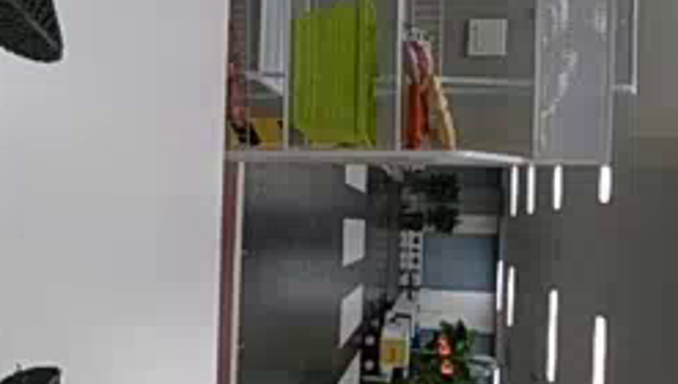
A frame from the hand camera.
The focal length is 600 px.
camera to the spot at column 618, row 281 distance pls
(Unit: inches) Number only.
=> 213.8
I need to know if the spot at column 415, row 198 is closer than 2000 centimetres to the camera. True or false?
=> True
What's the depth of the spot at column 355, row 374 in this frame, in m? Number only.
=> 7.259
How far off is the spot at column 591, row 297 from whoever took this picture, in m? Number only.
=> 6.204
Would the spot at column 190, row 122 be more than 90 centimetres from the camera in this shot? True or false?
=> False
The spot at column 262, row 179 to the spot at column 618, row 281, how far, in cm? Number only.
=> 353.6
